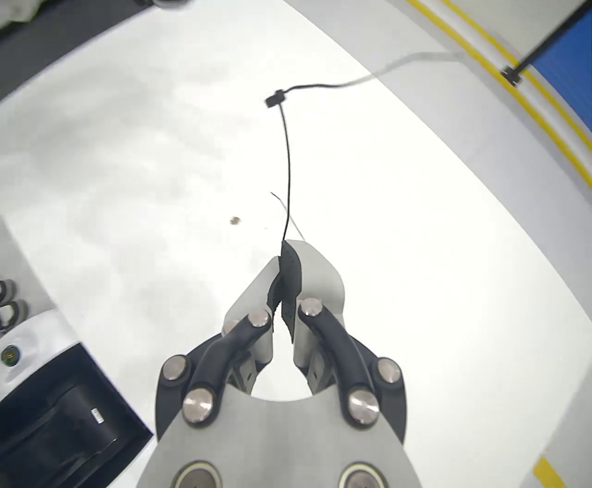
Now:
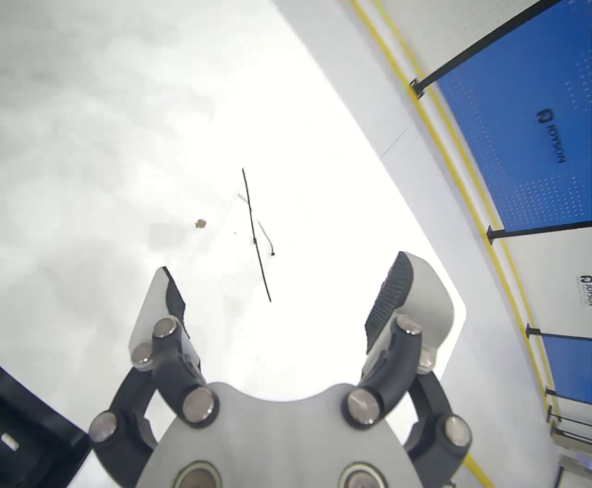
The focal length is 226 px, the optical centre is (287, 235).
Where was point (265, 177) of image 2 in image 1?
[299, 177]
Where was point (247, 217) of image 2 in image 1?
[281, 214]
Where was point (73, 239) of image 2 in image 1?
[139, 233]
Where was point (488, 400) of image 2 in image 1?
out of view
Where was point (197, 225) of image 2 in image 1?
[232, 222]
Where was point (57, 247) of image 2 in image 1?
[128, 239]
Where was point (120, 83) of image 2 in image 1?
[180, 116]
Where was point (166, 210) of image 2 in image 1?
[208, 210]
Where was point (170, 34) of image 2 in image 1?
[219, 72]
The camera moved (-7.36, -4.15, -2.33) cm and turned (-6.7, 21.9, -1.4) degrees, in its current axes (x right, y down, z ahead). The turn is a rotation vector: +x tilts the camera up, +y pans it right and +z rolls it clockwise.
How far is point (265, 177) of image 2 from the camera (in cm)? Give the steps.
Same point in image 1: (299, 177)
Lens distortion: small
Without the rotation = (299, 177) rotated by (6.7, -21.9, 1.4) degrees = (210, 143)
Disparity in x = 210 − 265 = -55 px
Pixels from centre = 210 − 287 = -77 px
Depth = (focal length × move right − pixels from centre × move ahead) ÷ disparity = (226 × (-7.36) − (-77) × (-2.33)) ÷ (-55) = (-1663.36 − 179.41) ÷ (-55) = -1842.77 ÷ (-55) = 33.5 cm
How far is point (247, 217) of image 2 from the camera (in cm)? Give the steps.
Same point in image 1: (281, 214)
Lens distortion: small
Without the rotation = (281, 214) rotated by (6.7, -21.9, 1.4) degrees = (189, 182)
Disparity in x = 189 − 247 = -58 px
Pixels from centre = 189 − 287 = -98 px
Depth = (focal length × move right − pixels from centre × move ahead) ÷ disparity = (226 × (-7.36) − (-98) × (-2.33)) ÷ (-58) = (-1663.36 − 228.34) ÷ (-58) = -1891.7 ÷ (-58) = 32.6 cm
